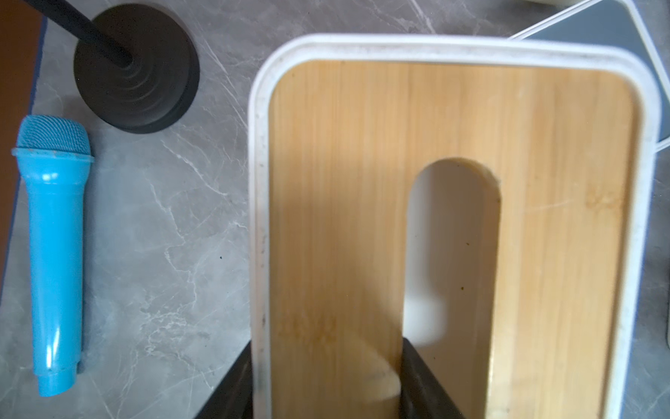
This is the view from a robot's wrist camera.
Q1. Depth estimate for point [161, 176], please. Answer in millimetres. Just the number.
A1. 252

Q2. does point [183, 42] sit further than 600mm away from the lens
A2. No.

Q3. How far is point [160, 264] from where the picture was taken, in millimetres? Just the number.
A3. 251

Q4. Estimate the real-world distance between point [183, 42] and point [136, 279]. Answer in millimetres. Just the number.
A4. 222

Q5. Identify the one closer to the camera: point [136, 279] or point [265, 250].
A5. point [265, 250]

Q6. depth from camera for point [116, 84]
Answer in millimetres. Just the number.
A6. 232

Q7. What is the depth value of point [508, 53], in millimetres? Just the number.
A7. 77

